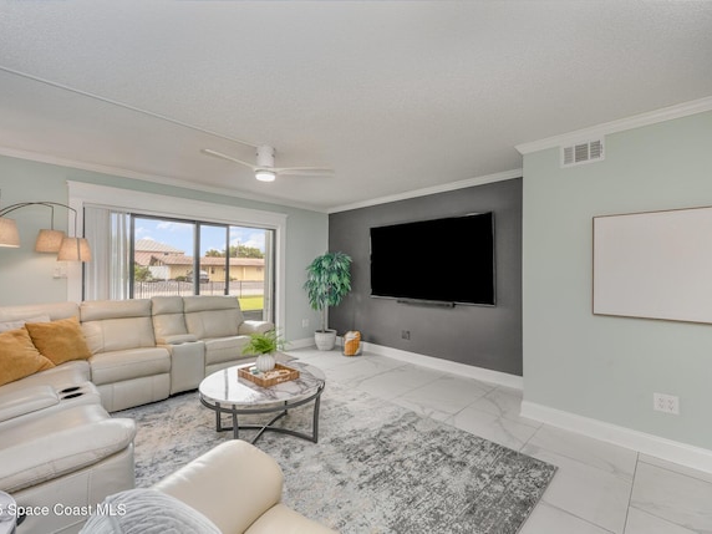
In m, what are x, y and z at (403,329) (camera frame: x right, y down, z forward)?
(0.74, 0.97, 4.93)

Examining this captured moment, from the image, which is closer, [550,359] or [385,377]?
[550,359]

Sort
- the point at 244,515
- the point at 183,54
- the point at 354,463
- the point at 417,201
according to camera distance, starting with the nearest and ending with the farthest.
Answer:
the point at 244,515 < the point at 183,54 < the point at 354,463 < the point at 417,201

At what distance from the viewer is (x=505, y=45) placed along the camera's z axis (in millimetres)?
1704

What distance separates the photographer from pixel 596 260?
2.63m

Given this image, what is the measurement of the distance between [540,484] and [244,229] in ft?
15.7

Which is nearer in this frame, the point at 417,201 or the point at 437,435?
the point at 437,435

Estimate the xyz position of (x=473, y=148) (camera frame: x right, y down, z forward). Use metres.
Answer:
(1.16, -1.17, 3.14)

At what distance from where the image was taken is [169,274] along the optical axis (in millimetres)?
4443

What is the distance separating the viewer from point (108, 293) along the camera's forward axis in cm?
381

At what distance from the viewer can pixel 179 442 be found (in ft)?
8.16

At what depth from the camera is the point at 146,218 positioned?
13.7 feet

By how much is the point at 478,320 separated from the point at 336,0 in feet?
12.1

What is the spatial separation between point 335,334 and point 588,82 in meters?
4.69

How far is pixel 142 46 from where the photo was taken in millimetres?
1740

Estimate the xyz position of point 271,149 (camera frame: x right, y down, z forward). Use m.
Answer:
(-0.81, -1.12, 3.04)

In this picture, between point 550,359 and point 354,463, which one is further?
point 550,359

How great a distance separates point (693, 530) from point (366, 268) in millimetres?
4349

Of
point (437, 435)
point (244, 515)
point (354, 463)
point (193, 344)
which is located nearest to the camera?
point (244, 515)

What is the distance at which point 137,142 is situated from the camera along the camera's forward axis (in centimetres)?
301

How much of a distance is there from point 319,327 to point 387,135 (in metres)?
4.09

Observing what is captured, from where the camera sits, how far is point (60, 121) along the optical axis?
2593 mm

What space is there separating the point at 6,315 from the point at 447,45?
4.11 m
